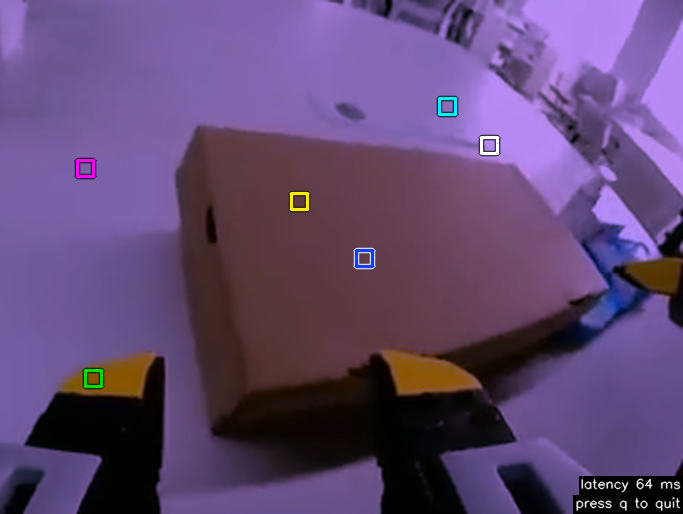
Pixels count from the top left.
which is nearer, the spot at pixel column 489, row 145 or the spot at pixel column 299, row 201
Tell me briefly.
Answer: The spot at pixel column 299, row 201.
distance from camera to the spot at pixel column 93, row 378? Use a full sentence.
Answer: The spot at pixel column 93, row 378 sits about 87 millimeters away.
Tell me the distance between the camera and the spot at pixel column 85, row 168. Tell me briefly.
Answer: Its depth is about 268 millimeters.
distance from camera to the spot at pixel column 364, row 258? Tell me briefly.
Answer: It's about 201 millimeters away.
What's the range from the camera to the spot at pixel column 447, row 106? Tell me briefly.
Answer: About 661 millimeters.
